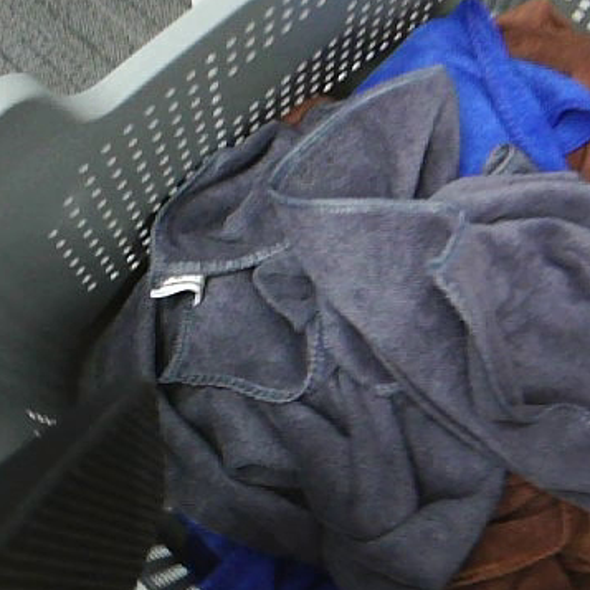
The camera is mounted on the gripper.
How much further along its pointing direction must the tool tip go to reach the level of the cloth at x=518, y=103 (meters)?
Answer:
Roughly 0.286 m ahead of the tips.
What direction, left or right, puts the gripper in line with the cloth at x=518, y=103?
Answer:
For the cloth at x=518, y=103, it's right.
